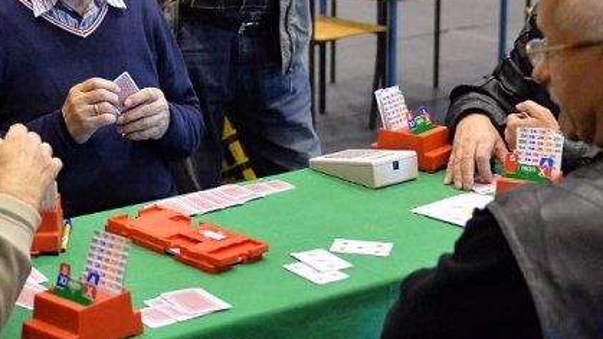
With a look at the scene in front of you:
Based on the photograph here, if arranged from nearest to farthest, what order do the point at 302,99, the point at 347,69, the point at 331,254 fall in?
the point at 331,254 < the point at 302,99 < the point at 347,69

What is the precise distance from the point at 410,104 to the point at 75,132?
3.80 meters

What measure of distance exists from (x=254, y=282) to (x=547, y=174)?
67 cm

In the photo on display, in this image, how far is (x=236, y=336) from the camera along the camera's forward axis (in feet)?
5.90

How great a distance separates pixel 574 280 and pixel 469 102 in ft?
4.01

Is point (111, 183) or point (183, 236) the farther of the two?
point (111, 183)

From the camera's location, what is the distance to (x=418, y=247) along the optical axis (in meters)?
2.09

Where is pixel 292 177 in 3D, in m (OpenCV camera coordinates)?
(-0.02, 0.02, 2.49)

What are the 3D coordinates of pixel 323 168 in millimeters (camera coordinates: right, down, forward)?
(42, -2, 2501)

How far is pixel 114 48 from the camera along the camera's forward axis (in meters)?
2.58

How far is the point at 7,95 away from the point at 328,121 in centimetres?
329

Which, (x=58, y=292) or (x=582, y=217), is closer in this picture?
(x=582, y=217)

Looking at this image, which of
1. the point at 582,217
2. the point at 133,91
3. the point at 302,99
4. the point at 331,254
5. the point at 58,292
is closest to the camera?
the point at 582,217

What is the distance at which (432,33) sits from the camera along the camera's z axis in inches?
295

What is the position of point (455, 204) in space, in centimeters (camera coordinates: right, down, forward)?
(27, 6, 230)

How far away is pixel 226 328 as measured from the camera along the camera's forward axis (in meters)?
1.78

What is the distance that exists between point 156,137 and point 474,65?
4453mm

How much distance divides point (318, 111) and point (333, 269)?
3.91 metres

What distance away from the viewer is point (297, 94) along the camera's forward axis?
3.43 m

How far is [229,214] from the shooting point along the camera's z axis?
2.24m

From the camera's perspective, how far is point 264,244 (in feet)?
6.64

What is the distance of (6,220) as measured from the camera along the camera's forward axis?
65.4 inches

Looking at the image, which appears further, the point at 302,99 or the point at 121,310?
the point at 302,99
